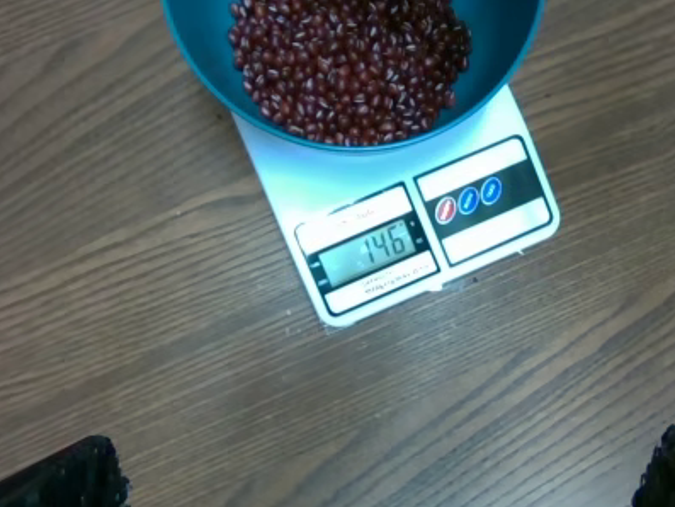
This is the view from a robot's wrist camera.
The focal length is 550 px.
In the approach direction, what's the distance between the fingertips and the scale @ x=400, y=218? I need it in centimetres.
22.7 centimetres.

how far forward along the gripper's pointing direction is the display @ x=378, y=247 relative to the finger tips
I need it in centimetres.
22.0 centimetres.

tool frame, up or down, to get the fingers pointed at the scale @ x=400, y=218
Down.

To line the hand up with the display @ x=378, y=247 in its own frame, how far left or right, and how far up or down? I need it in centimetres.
Left: 0.8 centimetres, then down: 5.3 centimetres.

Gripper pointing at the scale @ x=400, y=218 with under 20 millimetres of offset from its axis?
No.

